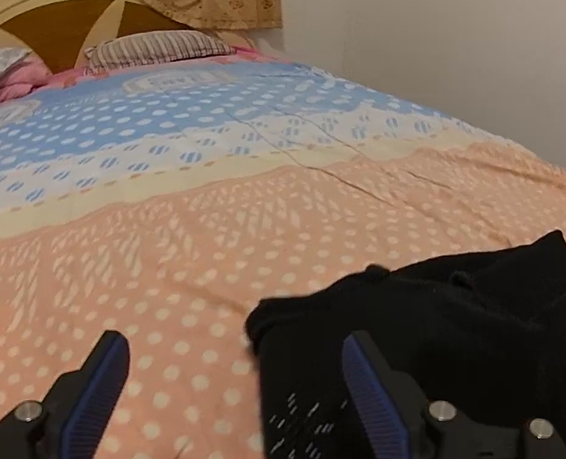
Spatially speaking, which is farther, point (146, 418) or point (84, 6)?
point (84, 6)

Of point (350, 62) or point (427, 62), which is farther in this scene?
point (350, 62)

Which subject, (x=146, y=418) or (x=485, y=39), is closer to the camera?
(x=146, y=418)

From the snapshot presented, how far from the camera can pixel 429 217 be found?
0.338 metres

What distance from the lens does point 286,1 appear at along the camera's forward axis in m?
1.783

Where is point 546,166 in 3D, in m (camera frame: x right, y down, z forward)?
(0.468, -0.112, 0.529)

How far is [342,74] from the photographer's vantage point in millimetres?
2129

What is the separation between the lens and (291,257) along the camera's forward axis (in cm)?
28.2

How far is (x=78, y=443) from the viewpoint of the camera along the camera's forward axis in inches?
2.44

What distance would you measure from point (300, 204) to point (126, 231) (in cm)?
17.1

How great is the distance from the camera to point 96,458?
149mm

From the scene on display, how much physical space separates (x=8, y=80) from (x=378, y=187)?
4.225 feet

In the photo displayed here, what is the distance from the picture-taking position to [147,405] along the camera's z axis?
179 millimetres

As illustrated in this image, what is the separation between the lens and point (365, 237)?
0.308m

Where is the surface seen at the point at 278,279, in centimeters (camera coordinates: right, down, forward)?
(-0.3, 3.5, 26.0)

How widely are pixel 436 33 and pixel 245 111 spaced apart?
1265 millimetres

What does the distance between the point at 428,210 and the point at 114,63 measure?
1.370 m
